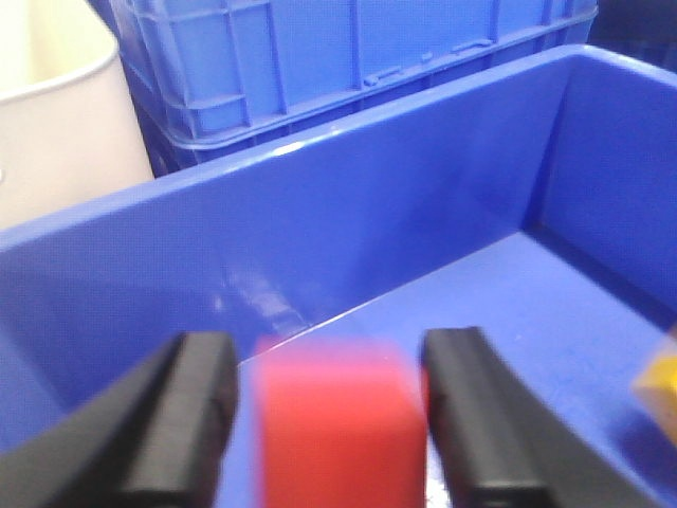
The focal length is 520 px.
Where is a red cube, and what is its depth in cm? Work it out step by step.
Location: (336, 424)
Edges: (259, 430), (425, 430)
Span in pixels = 425 − 259 = 166 px
Real span ≈ 3.2 cm
Distance from the camera = focal length × real span ÷ span in pixels = 520 × 3.2 ÷ 166 = 10.0 cm
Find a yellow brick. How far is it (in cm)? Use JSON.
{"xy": [661, 386], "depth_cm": 30.8}
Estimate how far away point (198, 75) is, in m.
0.355
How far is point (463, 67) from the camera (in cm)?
46.9
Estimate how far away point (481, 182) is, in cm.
45.6
